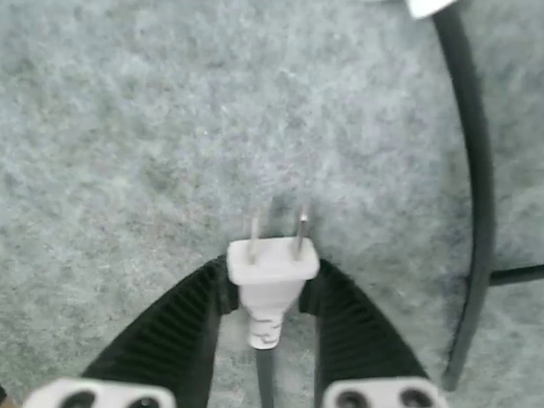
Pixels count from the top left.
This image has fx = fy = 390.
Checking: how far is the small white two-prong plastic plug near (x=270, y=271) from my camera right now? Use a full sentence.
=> The camera is separated from the small white two-prong plastic plug near (x=270, y=271) by 0.105 meters.
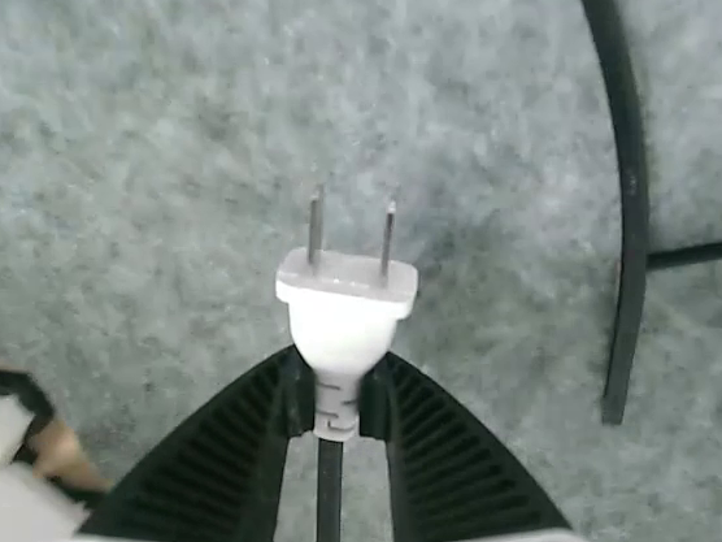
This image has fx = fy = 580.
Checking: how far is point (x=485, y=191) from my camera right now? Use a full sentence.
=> The camera is separated from point (x=485, y=191) by 0.136 meters.
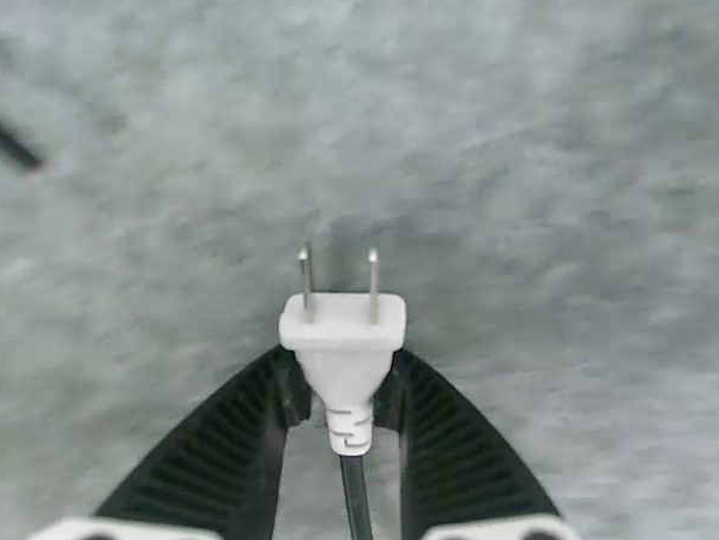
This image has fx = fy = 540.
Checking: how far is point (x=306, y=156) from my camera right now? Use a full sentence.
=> The camera is separated from point (x=306, y=156) by 0.099 meters.
